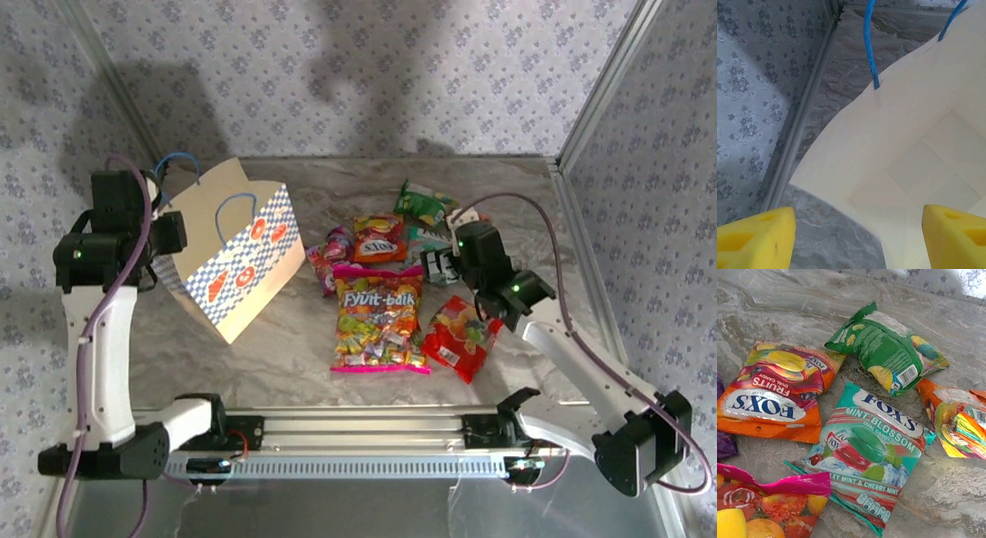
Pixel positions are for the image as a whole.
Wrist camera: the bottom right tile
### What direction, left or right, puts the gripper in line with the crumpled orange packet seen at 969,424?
Right.

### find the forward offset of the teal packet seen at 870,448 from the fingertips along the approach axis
Approximately 17.5 cm.

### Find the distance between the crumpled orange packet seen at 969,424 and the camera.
Approximately 24.2 cm.

